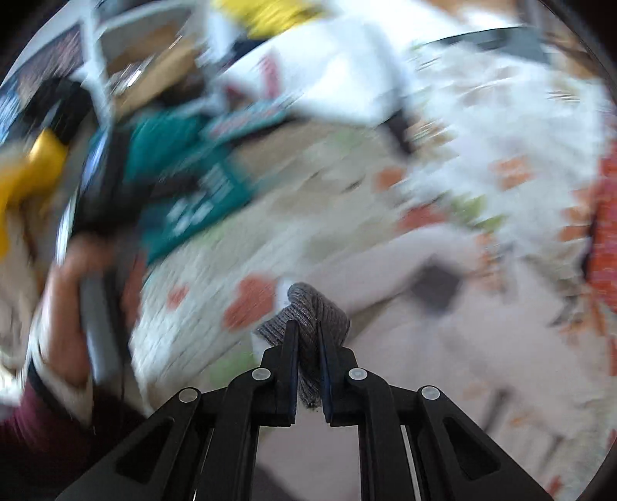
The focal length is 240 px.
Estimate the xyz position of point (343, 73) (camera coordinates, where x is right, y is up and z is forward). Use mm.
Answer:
(93, 467, 431)

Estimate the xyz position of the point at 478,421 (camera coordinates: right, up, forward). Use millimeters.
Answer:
(202, -182, 173)

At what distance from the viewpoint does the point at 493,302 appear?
0.266m

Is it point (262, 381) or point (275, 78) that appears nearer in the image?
point (262, 381)

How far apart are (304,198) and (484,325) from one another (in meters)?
0.381

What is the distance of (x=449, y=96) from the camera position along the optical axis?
0.988 feet

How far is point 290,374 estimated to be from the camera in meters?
0.088

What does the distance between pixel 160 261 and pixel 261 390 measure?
397mm

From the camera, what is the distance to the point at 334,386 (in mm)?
80

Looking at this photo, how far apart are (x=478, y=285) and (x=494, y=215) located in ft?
0.434

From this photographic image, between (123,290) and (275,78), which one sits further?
(275,78)

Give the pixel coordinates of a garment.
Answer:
(311, 324)

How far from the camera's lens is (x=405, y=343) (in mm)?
264

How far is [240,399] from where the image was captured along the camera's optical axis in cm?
7.0

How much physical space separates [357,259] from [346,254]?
0.018 meters

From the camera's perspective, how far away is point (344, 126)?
0.574 m

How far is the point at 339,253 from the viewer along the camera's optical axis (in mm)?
357

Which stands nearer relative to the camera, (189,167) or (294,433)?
(294,433)
